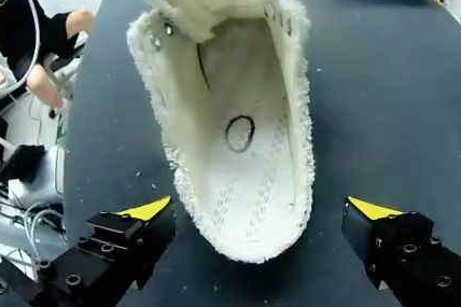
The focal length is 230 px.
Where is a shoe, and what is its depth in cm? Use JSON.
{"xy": [226, 105], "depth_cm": 18.6}
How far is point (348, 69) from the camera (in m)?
0.219
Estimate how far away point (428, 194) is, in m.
0.154
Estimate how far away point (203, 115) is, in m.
0.166
